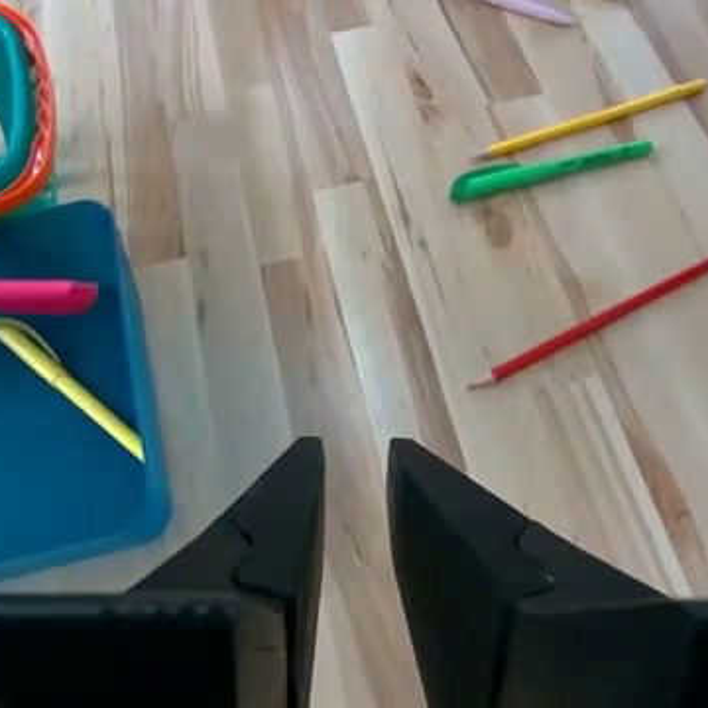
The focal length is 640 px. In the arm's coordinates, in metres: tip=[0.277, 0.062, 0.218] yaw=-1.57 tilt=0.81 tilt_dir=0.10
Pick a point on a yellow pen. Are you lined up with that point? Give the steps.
Yellow pen: at (16, 335)
Where the gripper would land, going straight down: (376, 602)
Offset right in the picture ≈ -0.211 m
Offset up in the picture ≈ 0.151 m
Picture right, in the arm's axes = (cos(yaw), sin(yaw)) = (cos(-1.57), sin(-1.57)) = (0.001, -1.000)
Picture up, in the arm's axes = (-sin(yaw), cos(yaw)) = (1.000, 0.001)
Move = offset right × picture right + offset up × picture up = -0.211 × (0.001, -1.000) + 0.151 × (1.000, 0.001) = (0.151, 0.211) m
Goal = tip + move = (0.277, 0.062) + (0.151, 0.211) = (0.428, 0.273) m
Length of the move = √(0.151² + 0.211²) = 0.259 m
Lined up (within 0.02 m)? 0.259 ≥ 0.02, so no
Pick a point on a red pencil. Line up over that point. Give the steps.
Red pencil: at (677, 282)
Where the gripper would land, going straight down: (376, 602)
Offset right in the picture ≈ 0.188 m
Offset up in the picture ≈ 0.179 m
Picture right, in the arm's axes = (cos(yaw), sin(yaw)) = (cos(-1.57), sin(-1.57)) = (0.001, -1.000)
Picture up, in the arm's axes = (-sin(yaw), cos(yaw)) = (1.000, 0.001)
Move = offset right × picture right + offset up × picture up = 0.188 × (0.001, -1.000) + 0.179 × (1.000, 0.001) = (0.179, -0.188) m
Goal = tip + move = (0.277, 0.062) + (0.179, -0.188) = (0.456, -0.126) m
Length of the move = √(0.179² + (-0.188)²) = 0.260 m
Lined up before the move (within 0.02 m)? 0.260 ≥ 0.02, so no
